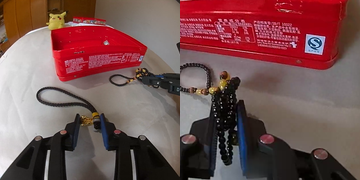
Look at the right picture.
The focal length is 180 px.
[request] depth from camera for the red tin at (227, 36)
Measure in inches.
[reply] 5.8 in
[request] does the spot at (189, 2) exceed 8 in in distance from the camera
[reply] nope
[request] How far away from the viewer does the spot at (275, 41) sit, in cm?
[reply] 13.9 cm
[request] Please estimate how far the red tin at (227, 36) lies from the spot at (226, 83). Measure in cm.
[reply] 5.5 cm
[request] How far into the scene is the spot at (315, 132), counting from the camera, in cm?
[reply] 12.8 cm
